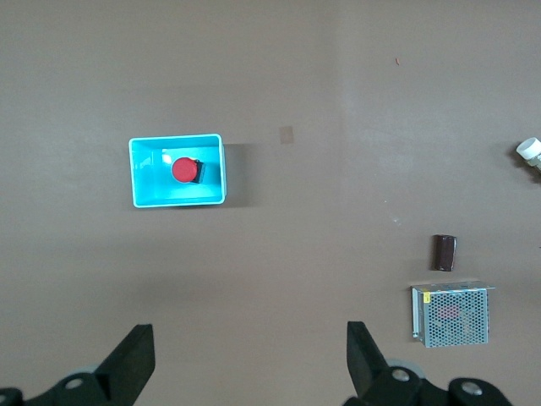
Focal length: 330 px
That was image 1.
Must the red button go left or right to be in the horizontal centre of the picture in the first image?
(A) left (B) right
(B)
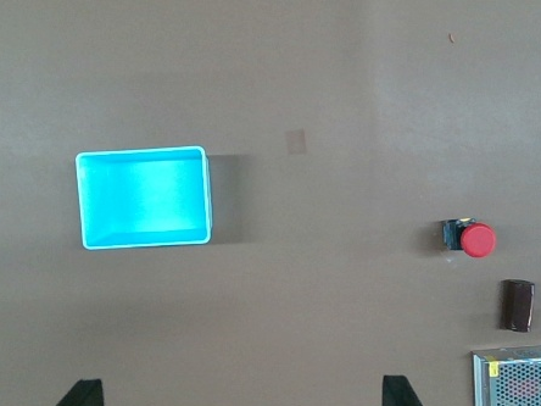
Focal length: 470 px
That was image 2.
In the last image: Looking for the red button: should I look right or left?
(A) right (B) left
(A)
